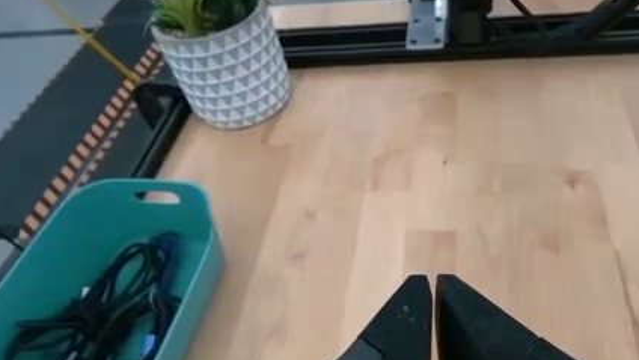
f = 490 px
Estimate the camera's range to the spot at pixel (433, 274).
41.8 cm.
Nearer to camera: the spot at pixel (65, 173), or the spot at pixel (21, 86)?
The spot at pixel (65, 173).
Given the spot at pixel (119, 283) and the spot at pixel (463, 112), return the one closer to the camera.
The spot at pixel (119, 283).
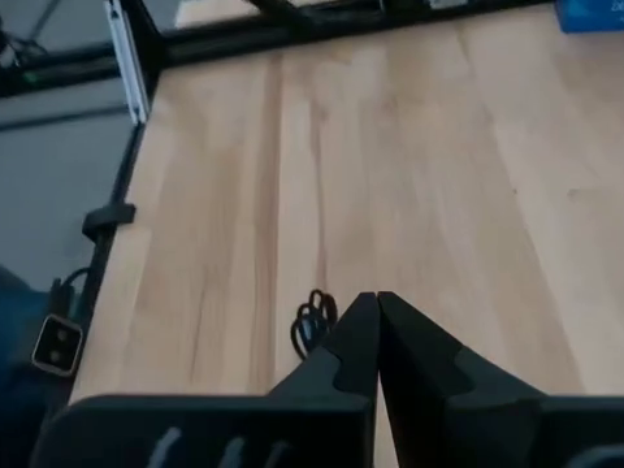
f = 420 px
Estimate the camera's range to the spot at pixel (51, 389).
36.9 cm.
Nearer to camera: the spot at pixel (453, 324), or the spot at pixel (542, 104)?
The spot at pixel (453, 324).
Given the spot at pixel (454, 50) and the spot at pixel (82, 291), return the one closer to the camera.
The spot at pixel (82, 291).
